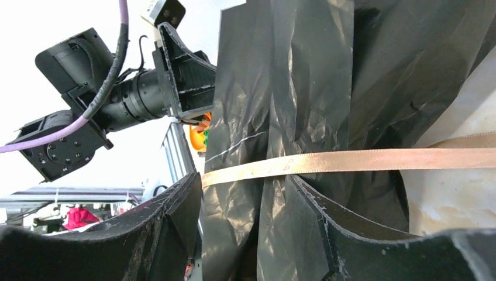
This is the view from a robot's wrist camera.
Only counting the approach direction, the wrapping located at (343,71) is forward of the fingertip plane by 2.9 centimeters.
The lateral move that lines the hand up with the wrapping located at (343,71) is 5.2 centimeters to the right.
